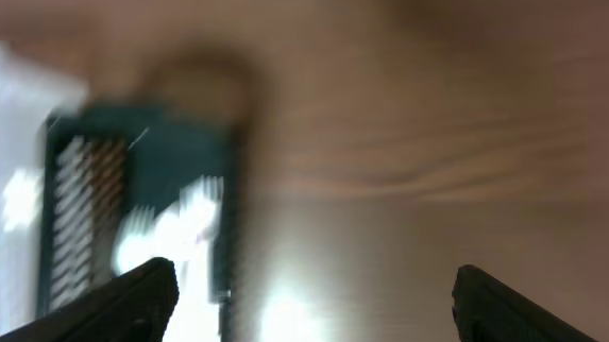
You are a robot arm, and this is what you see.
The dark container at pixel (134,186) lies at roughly 31.6 cm from the camera.
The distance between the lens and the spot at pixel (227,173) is 30.9 cm.
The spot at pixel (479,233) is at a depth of 29.0 cm.
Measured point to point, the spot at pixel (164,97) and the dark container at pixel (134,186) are 8.5 cm apart.
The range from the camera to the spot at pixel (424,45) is 28.6 cm.
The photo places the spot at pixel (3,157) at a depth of 32.9 cm.
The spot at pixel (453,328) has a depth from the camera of 29.8 cm.
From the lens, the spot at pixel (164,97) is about 31.3 cm away.
